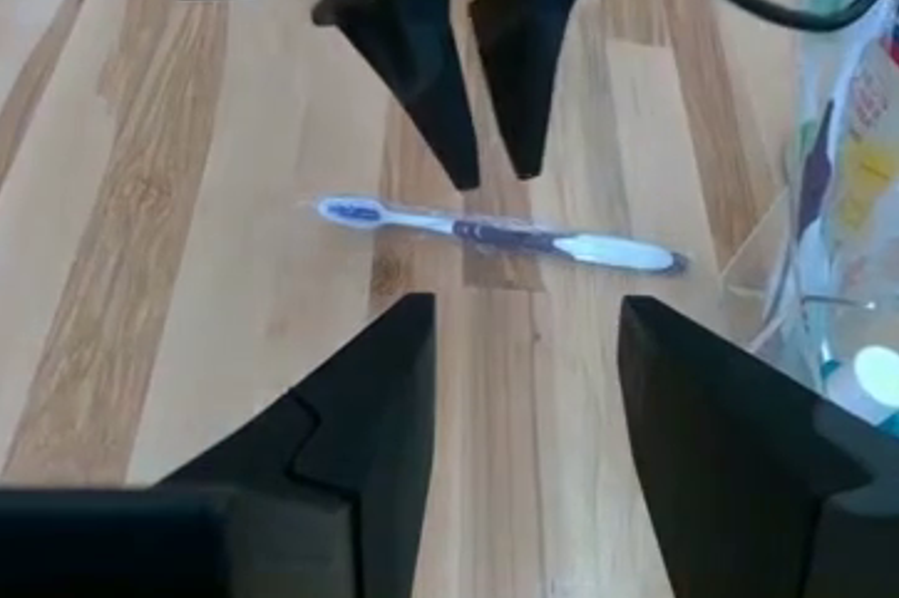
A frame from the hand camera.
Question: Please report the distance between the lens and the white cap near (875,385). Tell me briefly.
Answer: Somewhere near 27.2 centimeters.

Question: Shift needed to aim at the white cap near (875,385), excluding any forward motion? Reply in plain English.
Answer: 13.4 centimeters to the right and 10.3 centimeters down in the end effector's frame.

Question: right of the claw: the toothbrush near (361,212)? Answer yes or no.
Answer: no

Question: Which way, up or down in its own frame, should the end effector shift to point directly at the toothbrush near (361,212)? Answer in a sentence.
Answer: For pointing at the toothbrush near (361,212), the required vertical shift in the tool frame is down.

